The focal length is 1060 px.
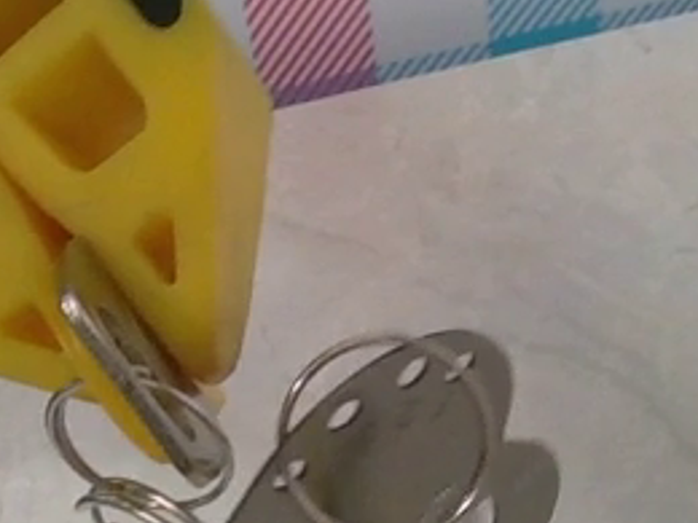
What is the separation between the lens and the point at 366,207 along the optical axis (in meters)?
0.586

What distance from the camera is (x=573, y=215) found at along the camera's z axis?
0.557 m

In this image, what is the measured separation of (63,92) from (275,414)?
0.367 meters

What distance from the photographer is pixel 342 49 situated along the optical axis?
2.491 ft

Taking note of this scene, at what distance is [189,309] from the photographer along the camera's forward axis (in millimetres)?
102

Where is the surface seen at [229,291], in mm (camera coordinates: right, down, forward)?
(-12, 3, 106)

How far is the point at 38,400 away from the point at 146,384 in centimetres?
41.4

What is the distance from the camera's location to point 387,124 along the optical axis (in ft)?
2.188

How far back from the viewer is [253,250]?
11.1 centimetres

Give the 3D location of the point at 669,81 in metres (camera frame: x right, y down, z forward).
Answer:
(0.198, -0.112, 0.669)

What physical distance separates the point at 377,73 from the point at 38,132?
69.3cm

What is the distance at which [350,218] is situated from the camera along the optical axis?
0.580 metres

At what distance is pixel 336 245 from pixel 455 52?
11.15 inches

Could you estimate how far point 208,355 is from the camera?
0.342ft

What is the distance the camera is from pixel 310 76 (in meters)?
0.764

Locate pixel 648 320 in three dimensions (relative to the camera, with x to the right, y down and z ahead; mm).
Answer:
(133, 26, 479)

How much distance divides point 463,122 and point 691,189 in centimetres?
15.2
